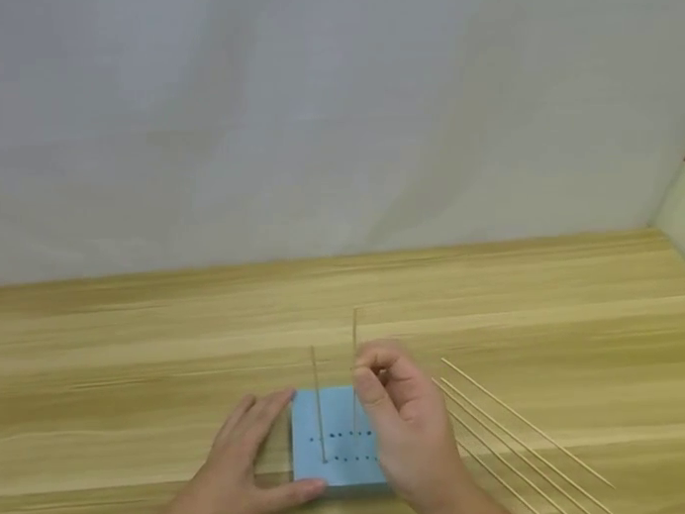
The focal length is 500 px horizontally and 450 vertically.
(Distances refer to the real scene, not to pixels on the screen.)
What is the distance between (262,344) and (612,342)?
39.2cm

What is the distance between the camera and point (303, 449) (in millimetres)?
470

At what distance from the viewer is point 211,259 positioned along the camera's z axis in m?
0.68

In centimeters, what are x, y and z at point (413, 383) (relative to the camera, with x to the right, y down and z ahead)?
(5.0, 10.0, 37.0)

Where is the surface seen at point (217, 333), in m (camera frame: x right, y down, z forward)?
(-0.150, 0.102, 0.604)

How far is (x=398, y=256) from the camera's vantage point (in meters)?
0.68

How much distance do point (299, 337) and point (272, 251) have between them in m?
0.15

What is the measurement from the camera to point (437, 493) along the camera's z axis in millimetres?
342

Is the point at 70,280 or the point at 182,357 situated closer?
the point at 182,357

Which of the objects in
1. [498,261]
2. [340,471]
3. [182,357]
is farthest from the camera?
[498,261]

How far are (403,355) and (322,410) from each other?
0.490ft

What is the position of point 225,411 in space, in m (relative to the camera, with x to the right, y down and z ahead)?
(-0.125, 0.182, 0.540)

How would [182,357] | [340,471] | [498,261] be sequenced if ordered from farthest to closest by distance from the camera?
[498,261] → [182,357] → [340,471]

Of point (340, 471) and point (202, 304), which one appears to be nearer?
point (340, 471)

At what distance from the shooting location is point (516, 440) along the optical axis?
20.44 inches

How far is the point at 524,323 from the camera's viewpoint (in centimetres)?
59.7

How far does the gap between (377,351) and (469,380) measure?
8.54 inches

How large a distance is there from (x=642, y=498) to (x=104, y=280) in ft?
2.14

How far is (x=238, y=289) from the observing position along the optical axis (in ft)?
2.13

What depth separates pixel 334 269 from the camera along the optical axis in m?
0.67

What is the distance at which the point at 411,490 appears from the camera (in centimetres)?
34.6

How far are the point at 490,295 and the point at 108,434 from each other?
0.46 m
